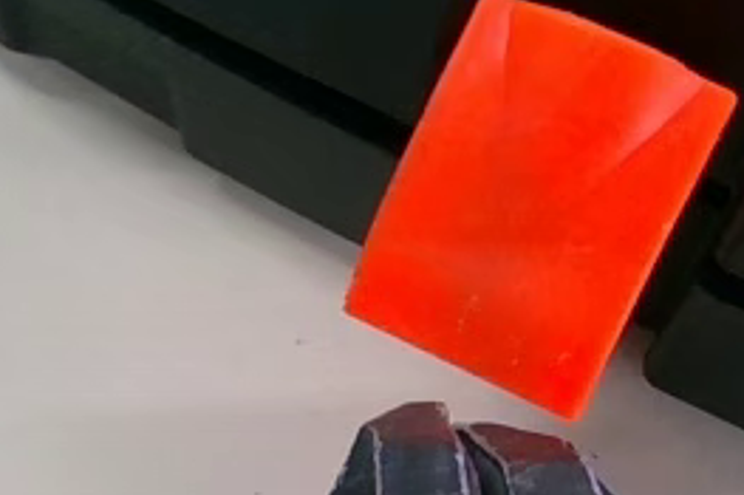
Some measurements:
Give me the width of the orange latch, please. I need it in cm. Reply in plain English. It's about 2.7 centimetres across.
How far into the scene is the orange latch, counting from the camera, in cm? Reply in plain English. Around 10.6 centimetres.
